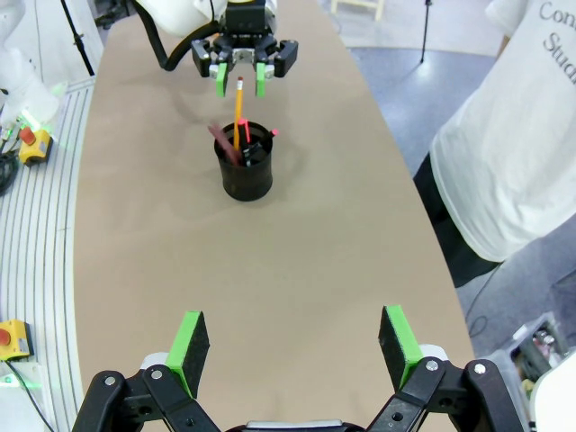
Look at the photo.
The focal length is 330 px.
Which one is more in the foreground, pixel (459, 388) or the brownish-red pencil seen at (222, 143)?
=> pixel (459, 388)
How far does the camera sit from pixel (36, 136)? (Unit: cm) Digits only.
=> 65.5
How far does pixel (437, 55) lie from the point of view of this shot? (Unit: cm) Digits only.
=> 218.5
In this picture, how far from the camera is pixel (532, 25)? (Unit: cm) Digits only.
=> 34.3
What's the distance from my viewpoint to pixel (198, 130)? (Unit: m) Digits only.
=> 0.572
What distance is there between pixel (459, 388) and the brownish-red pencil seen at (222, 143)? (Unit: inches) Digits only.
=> 16.2
